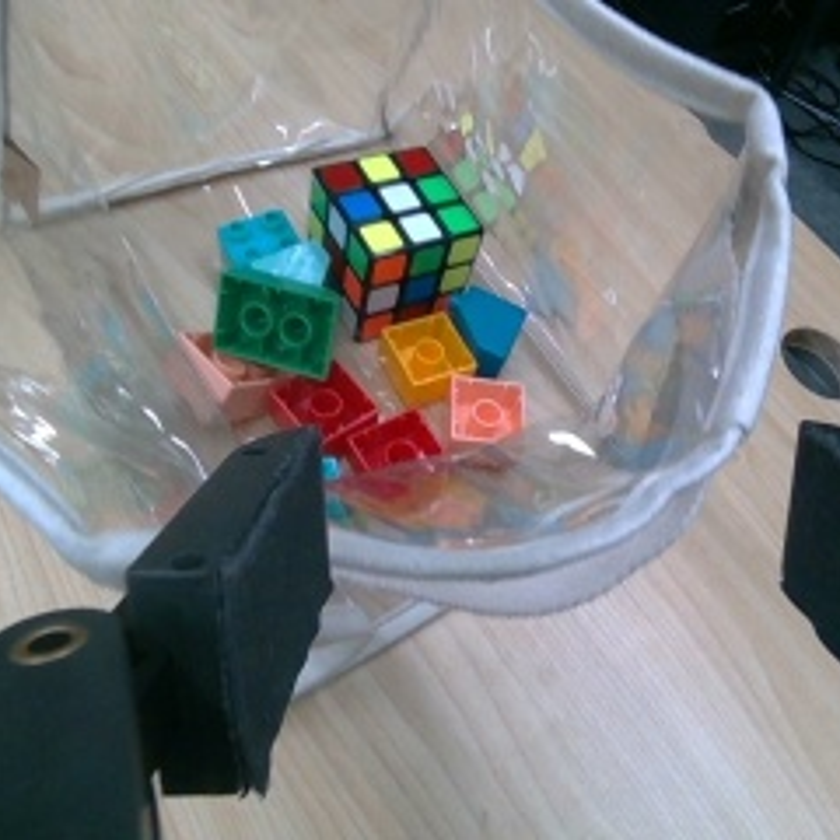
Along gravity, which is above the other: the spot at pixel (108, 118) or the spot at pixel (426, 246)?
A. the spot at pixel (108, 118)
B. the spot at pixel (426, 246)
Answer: B
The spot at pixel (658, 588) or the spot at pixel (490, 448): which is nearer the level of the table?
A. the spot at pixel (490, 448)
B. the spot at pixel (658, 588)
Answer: B
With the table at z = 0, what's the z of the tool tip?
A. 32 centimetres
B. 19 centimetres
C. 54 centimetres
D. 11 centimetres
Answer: B
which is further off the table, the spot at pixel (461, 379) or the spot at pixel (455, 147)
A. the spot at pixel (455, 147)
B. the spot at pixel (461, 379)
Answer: A
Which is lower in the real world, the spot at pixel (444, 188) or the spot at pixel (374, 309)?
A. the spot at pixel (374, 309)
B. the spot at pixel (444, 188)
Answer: A
